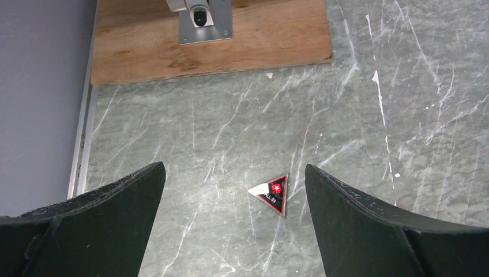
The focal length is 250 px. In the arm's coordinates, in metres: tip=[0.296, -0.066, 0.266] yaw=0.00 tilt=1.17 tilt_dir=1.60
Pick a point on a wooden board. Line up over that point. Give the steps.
Wooden board: pixel (281, 28)
Spot straight below the gripper: (252, 195)
Error right in the image ≈ 0.052 m
Error up in the image ≈ 0.290 m
Image right, in the arm's axes = (cos(yaw), sin(yaw)) = (cos(0.00), sin(0.00)) = (1.000, 0.000)
Image up, in the arm's axes = (-sin(yaw), cos(yaw)) = (0.000, 1.000)
Move = error right × image right + error up × image up = 0.052 × (1.000, 0.000) + 0.290 × (0.000, 1.000) = (0.052, 0.290) m
New position = tip + move = (0.296, -0.066) + (0.052, 0.290) = (0.348, 0.224) m
Distance to move = √(0.052² + 0.290²) = 0.295 m
Lined up before the move (within 0.02 m)? 0.295 ≥ 0.02, so no
